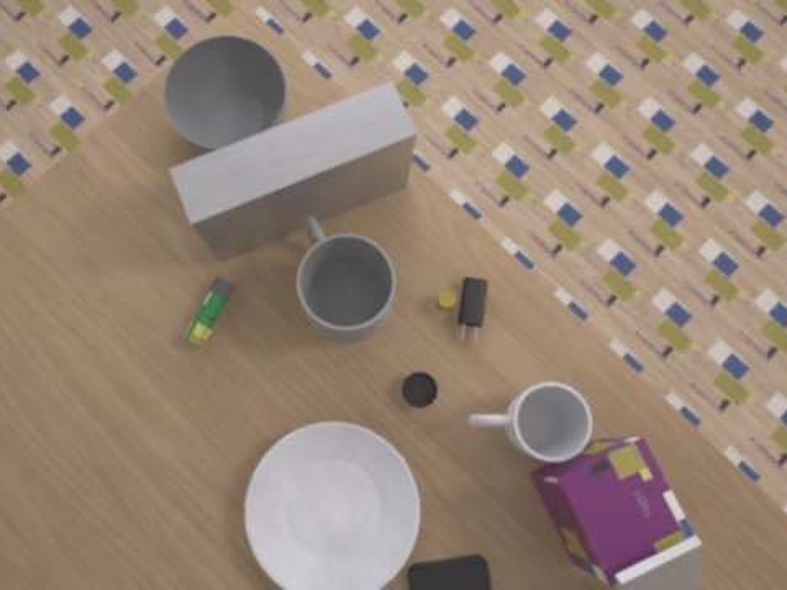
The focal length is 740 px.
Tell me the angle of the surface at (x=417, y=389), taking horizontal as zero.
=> Roughly 1°.
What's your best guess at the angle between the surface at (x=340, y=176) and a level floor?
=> Roughly 90°.
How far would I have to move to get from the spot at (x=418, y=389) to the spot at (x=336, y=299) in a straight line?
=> Roughly 12.3 cm.
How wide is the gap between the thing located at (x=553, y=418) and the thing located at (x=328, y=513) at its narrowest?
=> Roughly 7.0 cm.
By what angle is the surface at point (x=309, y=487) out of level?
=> Roughly 0°.
